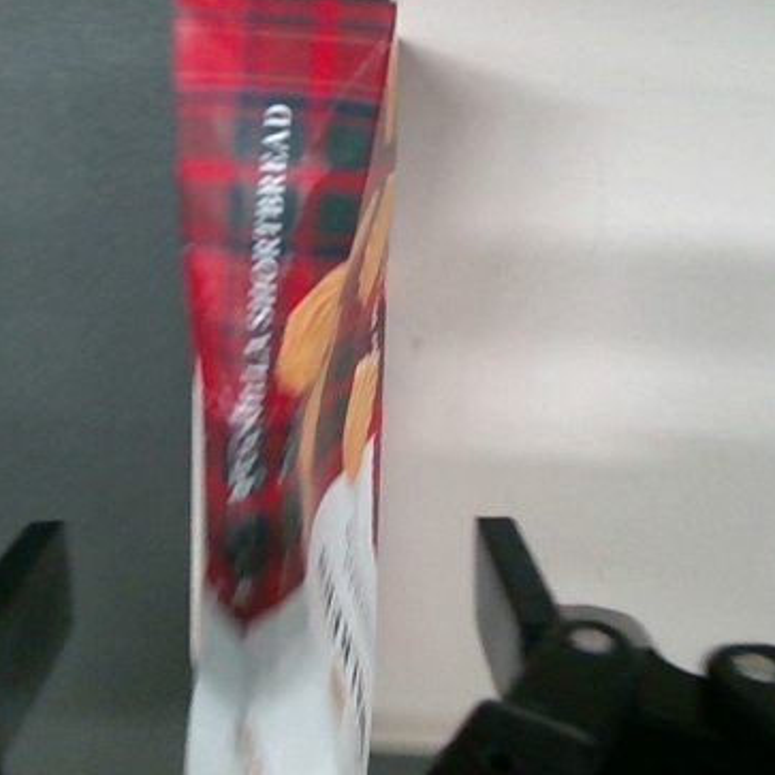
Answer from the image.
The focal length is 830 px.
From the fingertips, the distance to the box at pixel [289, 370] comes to 1.4 in.
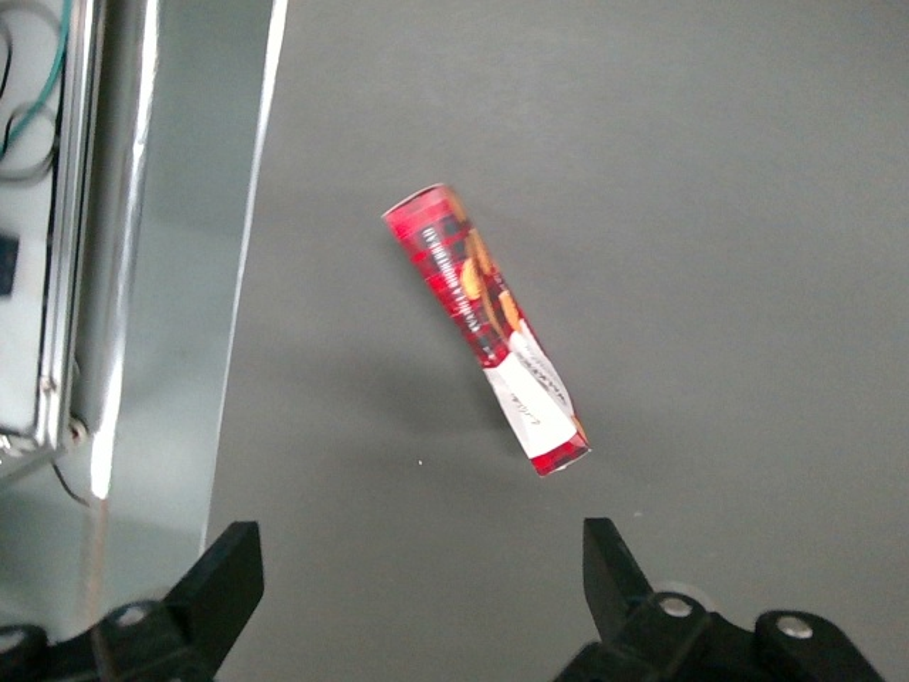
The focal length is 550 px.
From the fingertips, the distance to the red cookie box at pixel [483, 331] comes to 8.2 in.
